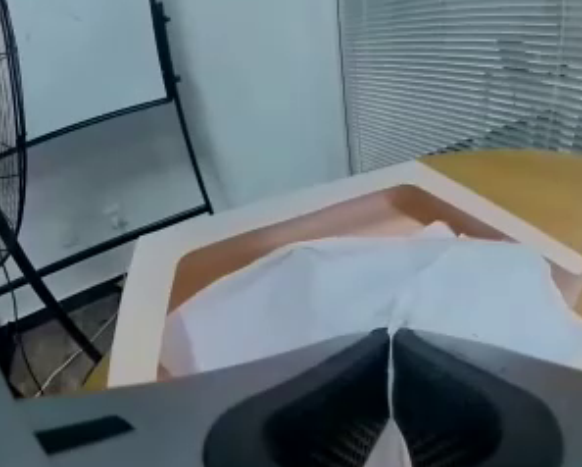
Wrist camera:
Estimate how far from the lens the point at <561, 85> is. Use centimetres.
Its depth is about 40 centimetres.
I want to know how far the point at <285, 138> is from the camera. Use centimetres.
Roughly 135 centimetres from the viewpoint.
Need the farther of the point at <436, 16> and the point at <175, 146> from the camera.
The point at <175, 146>.
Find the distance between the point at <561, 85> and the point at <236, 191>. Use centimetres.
approx 133 centimetres
